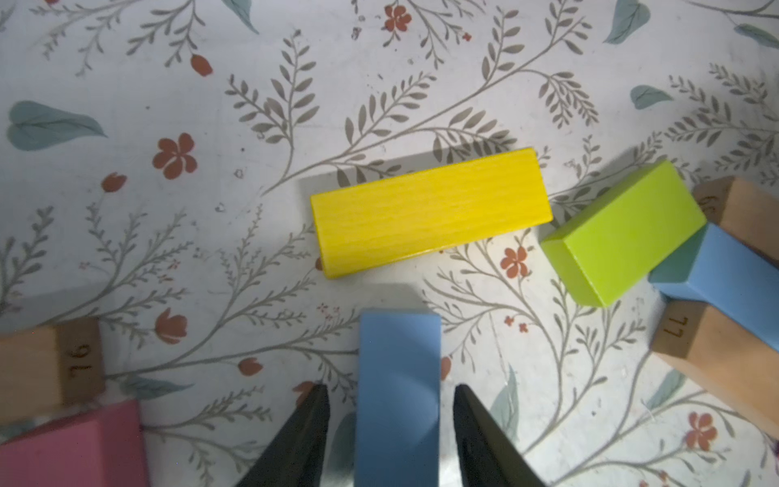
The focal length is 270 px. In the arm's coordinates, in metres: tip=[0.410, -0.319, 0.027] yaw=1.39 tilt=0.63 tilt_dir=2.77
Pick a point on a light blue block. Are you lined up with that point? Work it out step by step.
Light blue block: at (399, 400)
Where the gripper would land, going straight down: (389, 396)
Gap right in the image ≈ 0.003 m
Gap up in the image ≈ 0.000 m
Image right, in the arm's axes = (cos(yaw), sin(yaw)) = (cos(1.39), sin(1.39)) = (0.180, 0.984)
Image up, in the arm's axes = (-sin(yaw), cos(yaw)) = (-0.984, 0.180)
Move = gap right * image right + gap up * image up = 0.003 * (0.180, 0.984) + 0.000 * (-0.984, 0.180) = (0.001, 0.003) m
Goal = tip + move = (0.410, -0.319) + (0.001, 0.003) = (0.411, -0.316) m
Length of the move = sqrt(0.001^2 + 0.003^2) = 0.003 m
Lined up (within 0.02 m)? 0.003 < 0.02, so yes
